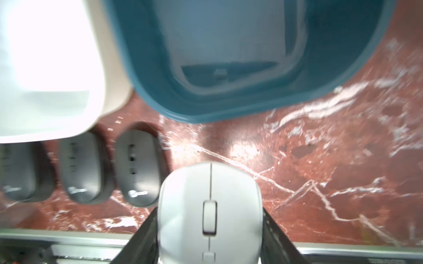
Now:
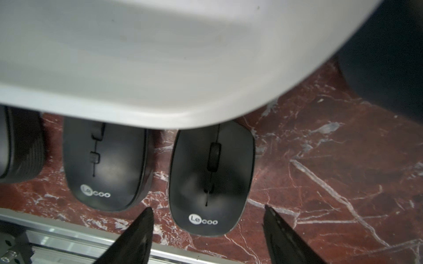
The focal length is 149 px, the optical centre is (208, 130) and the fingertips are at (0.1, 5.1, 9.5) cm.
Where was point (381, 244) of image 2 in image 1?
[287, 192]
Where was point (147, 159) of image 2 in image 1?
[104, 165]
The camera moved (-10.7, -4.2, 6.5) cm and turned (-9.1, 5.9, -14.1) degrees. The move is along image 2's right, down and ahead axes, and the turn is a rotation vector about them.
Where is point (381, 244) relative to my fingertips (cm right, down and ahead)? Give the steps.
Same point in image 1: (287, 192)
Lens distortion: small
Without the rotation = (287, 192) rotated by (9.1, -5.9, 14.1) degrees = (252, 178)
Parallax in x = 252 - 381 = -129 px
Pixels from centre = 252 - 208 = 44 px
Depth = (focal length * move right - pixels from centre * move ahead) / parallax = (149 * (-10.7) - 44 * 6.5) / (-129) = (-1594.3 - 286) / (-129) = -1880.3 / (-129) = 14.6 cm
Right of the camera ~ 17.1 cm
Down from the camera ~ 10.4 cm
Offset = (right, down, depth) - fingertips = (17.1, 10.4, 14.6) - (0.1, 5.1, 9.5) = (17.0, 5.3, 5.1) cm
Is that point where the fingertips would close? no
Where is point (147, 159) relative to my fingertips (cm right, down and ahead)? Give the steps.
Same point in image 1: (104, 165)
Lens distortion: small
Without the rotation = (104, 165) rotated by (9.1, -5.9, 14.1) degrees = (78, 113)
Parallax in x = 78 - 147 = -69 px
Pixels from centre = 78 - 208 = -130 px
Depth = (focal length * move right - pixels from centre * move ahead) / parallax = (149 * (-10.7) - (-130) * 6.5) / (-69) = (-1594.3 - (-845)) / (-69) = -749.3 / (-69) = 10.9 cm
Right of the camera = (x - centre x) * depth / focal length = (147 - 208) * 10.9 / 149 = -4.5 cm
Down from the camera = (y - centre y) * depth / focal length = (159 - 130) * 10.9 / 149 = 2.1 cm
Offset = (right, down, depth) - fingertips = (-4.5, 2.1, 10.9) - (0.1, 5.1, 9.5) = (-4.6, -3.0, 1.4) cm
Is that point where the fingertips would close? no
